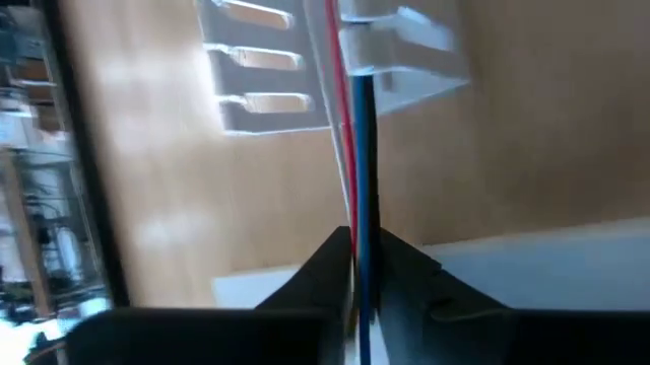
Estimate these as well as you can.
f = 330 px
the spot at 634,292/the spot at 428,117 closer to camera = spot at 634,292
nearest to cam (the spot at 452,177|the spot at 135,170) = spot at 452,177
the spot at 182,269 z-depth (mm) = 242
depth order the spot at 96,89 vs the spot at 128,103 - farther = spot at 96,89
Distance (the spot at 452,177, the spot at 428,117) (mm) = 18
